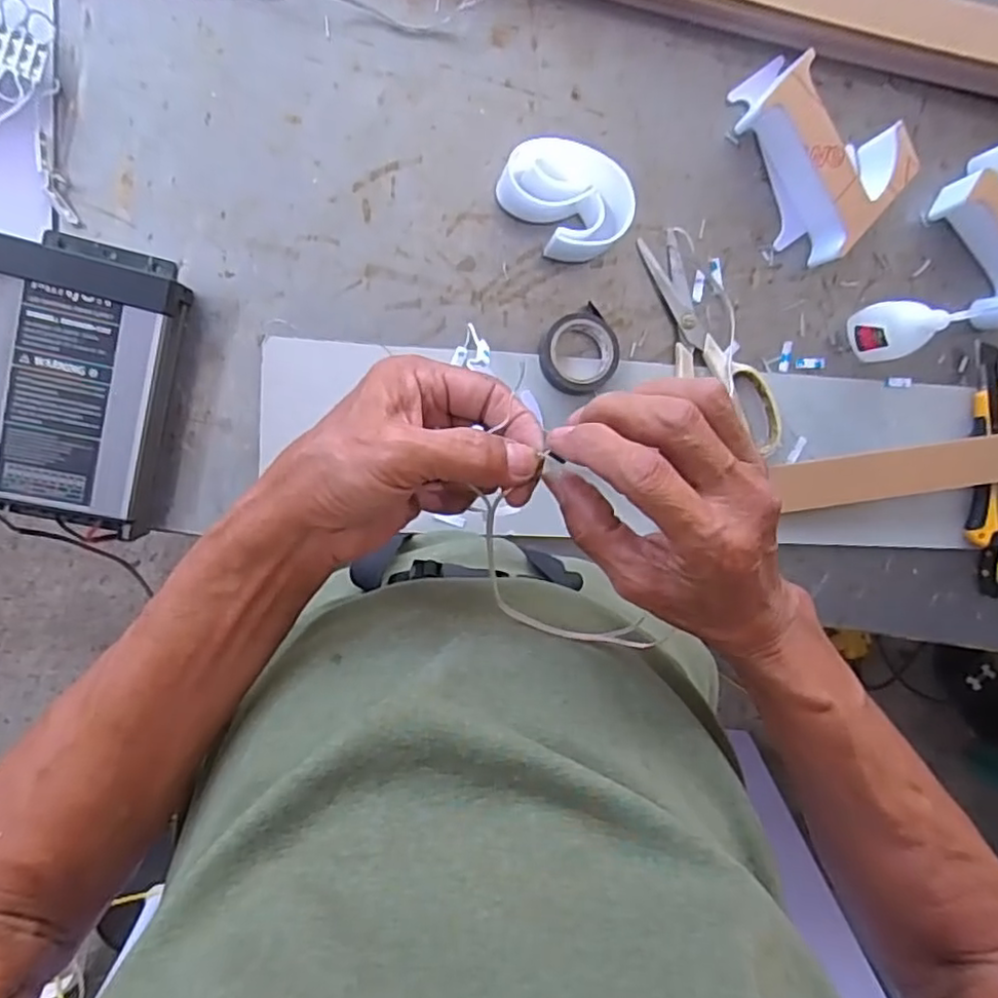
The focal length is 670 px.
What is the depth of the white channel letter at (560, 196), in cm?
48.0
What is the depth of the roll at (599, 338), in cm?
50.4
